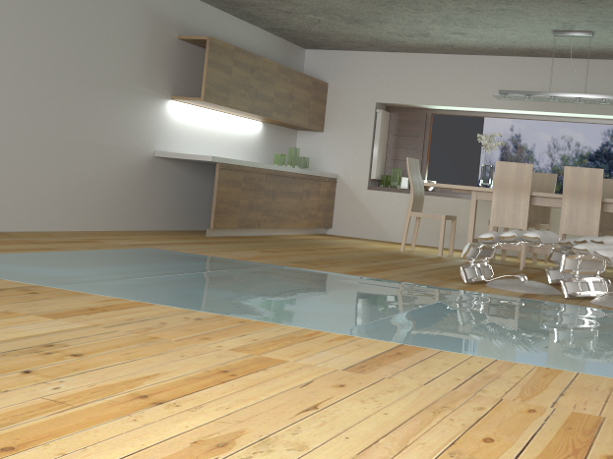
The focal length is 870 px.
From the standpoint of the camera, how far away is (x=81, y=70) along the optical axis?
7629mm

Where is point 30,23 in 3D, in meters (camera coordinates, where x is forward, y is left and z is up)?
(7.00, 2.20, 1.65)

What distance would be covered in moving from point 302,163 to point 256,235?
1423mm

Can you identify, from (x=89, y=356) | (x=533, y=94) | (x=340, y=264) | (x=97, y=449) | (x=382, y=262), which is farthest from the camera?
(x=533, y=94)

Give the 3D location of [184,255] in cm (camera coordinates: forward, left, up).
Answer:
(646, 89, -18)

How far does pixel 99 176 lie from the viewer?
8.04m

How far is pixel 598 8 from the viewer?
764 centimetres

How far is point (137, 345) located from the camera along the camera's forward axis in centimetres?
294

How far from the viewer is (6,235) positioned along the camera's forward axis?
22.0 ft

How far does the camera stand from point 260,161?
1086 centimetres

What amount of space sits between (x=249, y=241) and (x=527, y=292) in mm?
3409

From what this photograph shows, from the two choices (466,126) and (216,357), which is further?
(466,126)

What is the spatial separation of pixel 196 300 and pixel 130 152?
456 centimetres

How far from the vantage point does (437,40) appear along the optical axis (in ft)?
33.0

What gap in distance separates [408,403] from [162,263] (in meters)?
3.44

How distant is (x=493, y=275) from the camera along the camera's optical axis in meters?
7.25

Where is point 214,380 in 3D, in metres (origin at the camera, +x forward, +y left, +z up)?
(2.52, 0.26, -0.43)

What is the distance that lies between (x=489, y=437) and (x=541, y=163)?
9.13 meters

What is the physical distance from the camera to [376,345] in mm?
3347

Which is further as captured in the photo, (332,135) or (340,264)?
(332,135)

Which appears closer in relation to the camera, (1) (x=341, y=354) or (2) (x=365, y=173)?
(1) (x=341, y=354)

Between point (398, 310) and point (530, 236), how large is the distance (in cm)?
189

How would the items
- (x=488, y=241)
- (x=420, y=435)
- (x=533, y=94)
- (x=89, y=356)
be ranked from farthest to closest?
(x=533, y=94) → (x=488, y=241) → (x=89, y=356) → (x=420, y=435)
